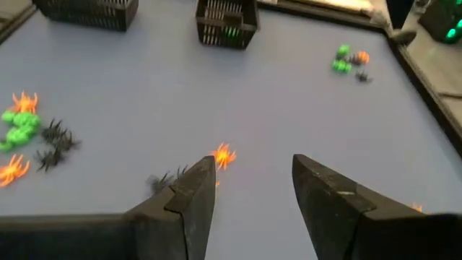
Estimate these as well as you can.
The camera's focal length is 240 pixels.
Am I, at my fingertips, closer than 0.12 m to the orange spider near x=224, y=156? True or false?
false
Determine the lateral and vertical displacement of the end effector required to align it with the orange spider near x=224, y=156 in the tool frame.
0.018 m to the left, then 0.078 m down
